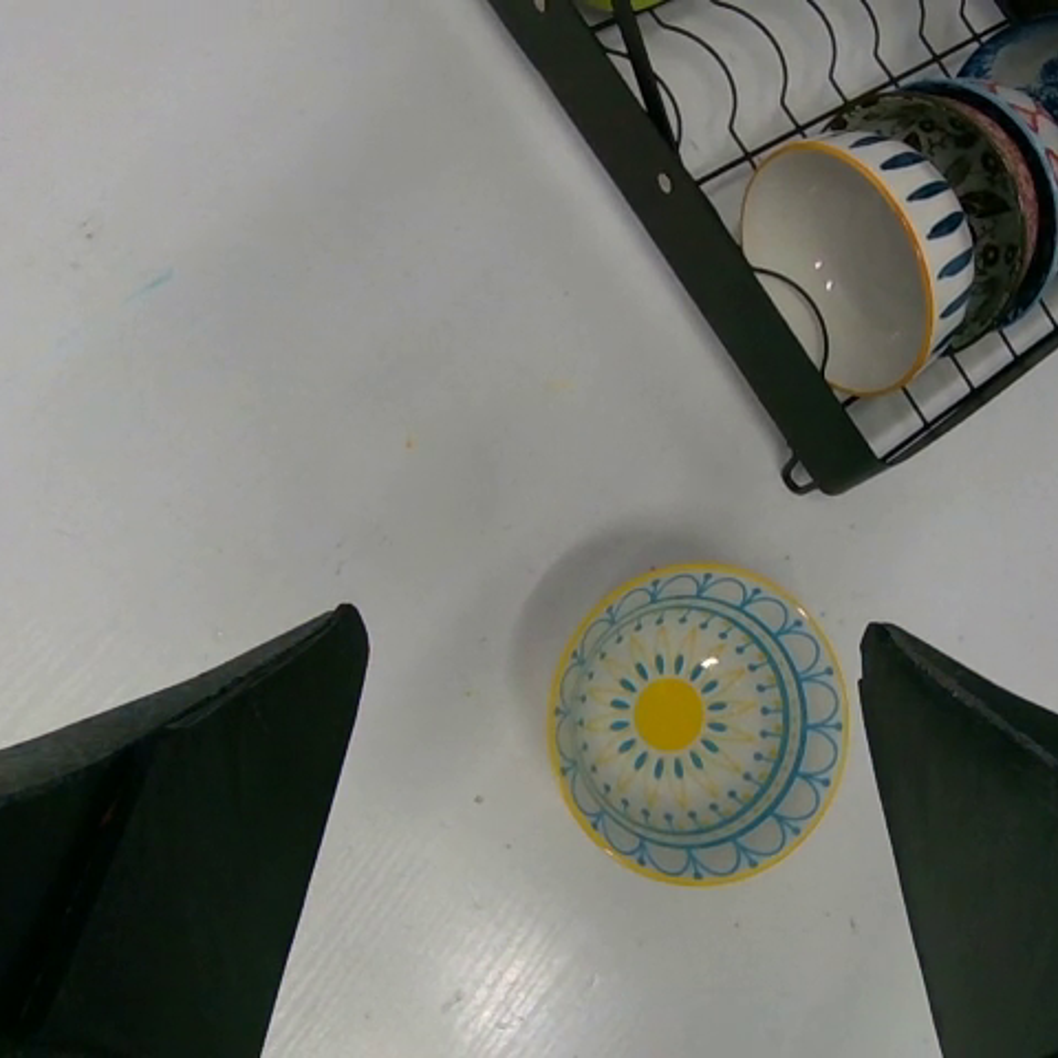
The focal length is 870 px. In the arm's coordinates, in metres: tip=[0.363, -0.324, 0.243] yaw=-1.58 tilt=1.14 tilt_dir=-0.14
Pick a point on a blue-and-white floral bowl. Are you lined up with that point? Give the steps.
Blue-and-white floral bowl: pixel (1052, 56)
Where the gripper would land if lowered vertically: (480, 701)
Offset right in the image ≈ 0.222 m
Offset up in the image ≈ 0.282 m
Image right, in the arm's axes = (cos(yaw), sin(yaw)) = (cos(-1.58), sin(-1.58)) = (-0.009, -1.000)
Image up, in the arm's axes = (-sin(yaw), cos(yaw)) = (1.000, -0.009)
Move = offset right * image right + offset up * image up = 0.222 * (-0.009, -1.000) + 0.282 * (1.000, -0.009) = (0.280, -0.225) m
Goal = tip + move = (0.363, -0.324) + (0.280, -0.225) = (0.643, -0.549) m
Length of the move = sqrt(0.280^2 + (-0.225)^2) = 0.359 m
Lined up (within 0.02 m)? 0.359 >= 0.02, so no
